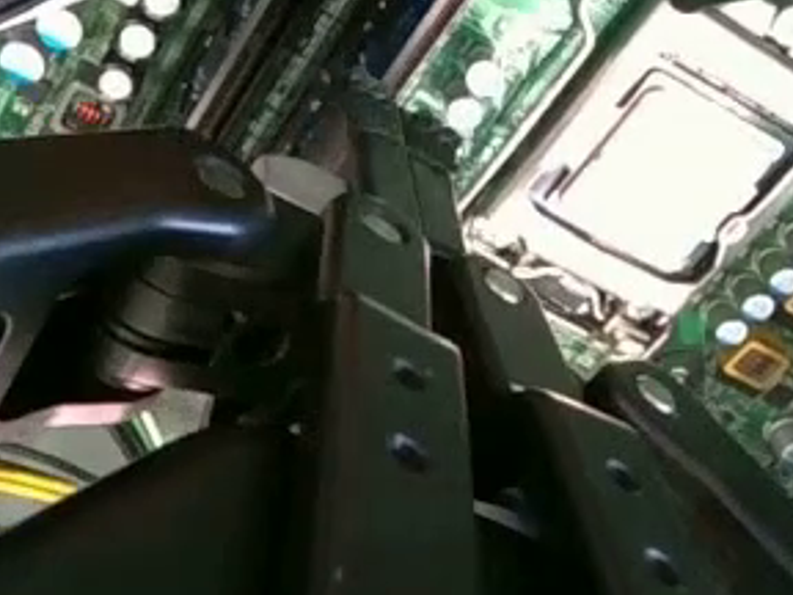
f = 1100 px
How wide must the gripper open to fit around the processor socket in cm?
5.5

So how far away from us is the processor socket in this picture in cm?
19.5

